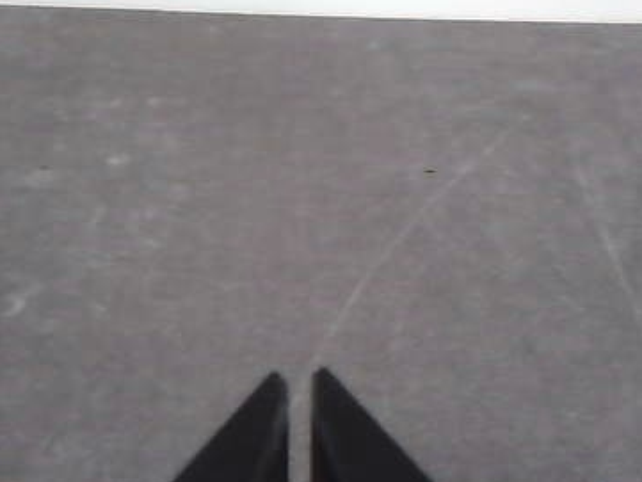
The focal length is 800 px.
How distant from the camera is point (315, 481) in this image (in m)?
0.112

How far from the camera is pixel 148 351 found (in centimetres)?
33.3

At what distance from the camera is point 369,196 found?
1.492 feet

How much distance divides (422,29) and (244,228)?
36.8 cm

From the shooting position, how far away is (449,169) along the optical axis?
0.490 metres

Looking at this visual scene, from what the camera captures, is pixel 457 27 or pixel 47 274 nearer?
pixel 47 274

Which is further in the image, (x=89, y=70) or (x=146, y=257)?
(x=89, y=70)

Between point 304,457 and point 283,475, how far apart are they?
0.190 meters

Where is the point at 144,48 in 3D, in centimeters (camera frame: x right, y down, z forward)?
(-13.7, -15.0, 61.6)

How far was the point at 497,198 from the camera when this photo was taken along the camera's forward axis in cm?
46.5

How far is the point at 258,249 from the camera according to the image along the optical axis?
1.317ft

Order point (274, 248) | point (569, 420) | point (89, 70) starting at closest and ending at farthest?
1. point (569, 420)
2. point (274, 248)
3. point (89, 70)

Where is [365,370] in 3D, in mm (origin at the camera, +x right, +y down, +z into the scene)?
(18, 54, 335)

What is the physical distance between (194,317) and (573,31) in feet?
1.737

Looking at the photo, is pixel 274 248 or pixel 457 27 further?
pixel 457 27

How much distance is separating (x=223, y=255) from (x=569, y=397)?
0.563 feet

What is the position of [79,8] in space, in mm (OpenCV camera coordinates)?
(-211, -203, 686)

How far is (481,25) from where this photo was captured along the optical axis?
72.7 centimetres

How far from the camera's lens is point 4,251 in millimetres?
382

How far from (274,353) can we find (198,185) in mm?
144

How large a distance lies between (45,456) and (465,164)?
0.307 metres

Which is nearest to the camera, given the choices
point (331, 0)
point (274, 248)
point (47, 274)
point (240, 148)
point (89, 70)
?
point (47, 274)

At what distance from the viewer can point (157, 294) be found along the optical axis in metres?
0.366
